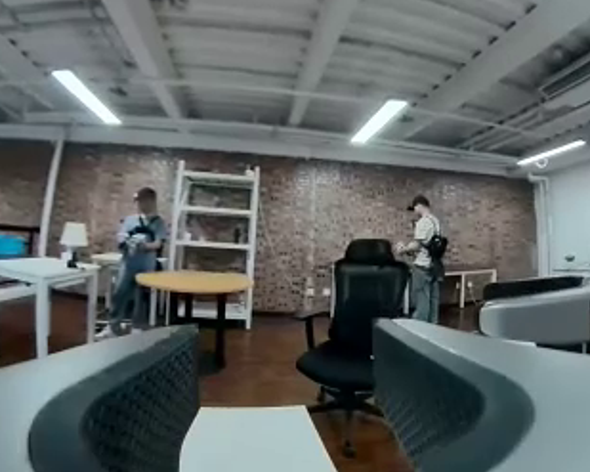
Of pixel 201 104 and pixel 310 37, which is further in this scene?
pixel 201 104

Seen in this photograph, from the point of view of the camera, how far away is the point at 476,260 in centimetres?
493.0

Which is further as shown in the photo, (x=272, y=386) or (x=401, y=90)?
(x=401, y=90)

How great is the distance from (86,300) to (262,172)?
10.572 feet

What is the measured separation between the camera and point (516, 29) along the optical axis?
1.80 m

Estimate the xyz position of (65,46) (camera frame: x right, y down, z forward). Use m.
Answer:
(-2.525, -1.946, 2.159)

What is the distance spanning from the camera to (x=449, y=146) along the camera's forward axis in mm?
4881

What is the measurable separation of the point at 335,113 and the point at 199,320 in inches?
132.30

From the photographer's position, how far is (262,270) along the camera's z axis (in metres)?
4.22

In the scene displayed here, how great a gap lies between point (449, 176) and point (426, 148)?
3.237 feet

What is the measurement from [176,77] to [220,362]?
10.263 feet

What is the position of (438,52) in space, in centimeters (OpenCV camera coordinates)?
(150.6, -181.6, 239.0)

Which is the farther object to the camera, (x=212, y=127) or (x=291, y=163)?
(x=291, y=163)

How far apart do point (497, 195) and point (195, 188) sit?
5605 millimetres

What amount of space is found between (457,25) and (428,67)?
71.5 centimetres

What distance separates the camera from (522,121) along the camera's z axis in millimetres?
3377

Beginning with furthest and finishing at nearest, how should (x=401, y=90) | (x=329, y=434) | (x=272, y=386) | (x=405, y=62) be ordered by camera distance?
(x=401, y=90) → (x=405, y=62) → (x=272, y=386) → (x=329, y=434)

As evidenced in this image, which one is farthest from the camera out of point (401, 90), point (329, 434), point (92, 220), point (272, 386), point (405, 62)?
point (92, 220)

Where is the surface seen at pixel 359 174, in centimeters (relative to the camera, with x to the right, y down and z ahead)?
(105.8, -97.0, 451.8)

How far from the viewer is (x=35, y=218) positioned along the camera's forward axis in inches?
138.32

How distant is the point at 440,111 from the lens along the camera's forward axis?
3.17 metres

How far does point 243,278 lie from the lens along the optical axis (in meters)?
2.85

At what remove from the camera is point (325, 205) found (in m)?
4.40
